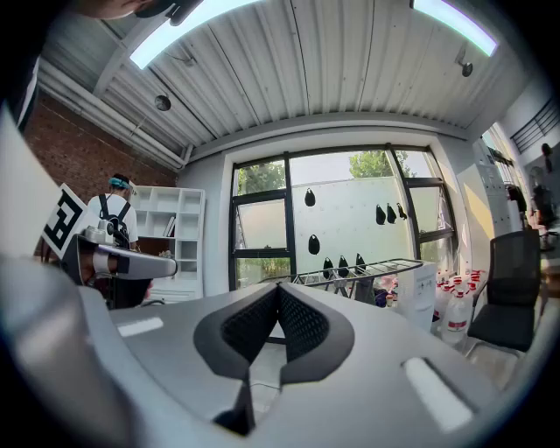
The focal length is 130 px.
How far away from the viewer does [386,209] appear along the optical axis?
1.55m

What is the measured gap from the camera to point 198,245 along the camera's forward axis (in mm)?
1452

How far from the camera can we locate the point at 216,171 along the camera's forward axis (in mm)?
1885

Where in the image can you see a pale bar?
(435,394)

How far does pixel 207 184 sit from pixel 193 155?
706 millimetres

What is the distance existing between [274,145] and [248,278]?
1.99 meters

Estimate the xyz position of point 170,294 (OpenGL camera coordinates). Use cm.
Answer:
(-103.9, -69.9, -93.4)

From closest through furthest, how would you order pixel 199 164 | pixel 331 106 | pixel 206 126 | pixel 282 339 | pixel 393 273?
pixel 393 273 < pixel 282 339 < pixel 331 106 < pixel 206 126 < pixel 199 164

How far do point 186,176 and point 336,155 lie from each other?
258.1cm

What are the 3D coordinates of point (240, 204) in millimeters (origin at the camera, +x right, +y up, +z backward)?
(-639, 236, -2004)

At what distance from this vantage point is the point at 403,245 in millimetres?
1413

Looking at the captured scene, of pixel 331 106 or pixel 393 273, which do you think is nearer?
pixel 393 273

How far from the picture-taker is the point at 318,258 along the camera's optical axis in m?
1.64

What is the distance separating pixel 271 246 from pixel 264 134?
1604 mm

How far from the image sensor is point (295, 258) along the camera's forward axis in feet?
5.27

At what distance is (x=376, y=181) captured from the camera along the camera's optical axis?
1652 mm

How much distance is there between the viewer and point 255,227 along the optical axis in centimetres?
198.3

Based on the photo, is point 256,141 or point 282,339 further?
point 256,141
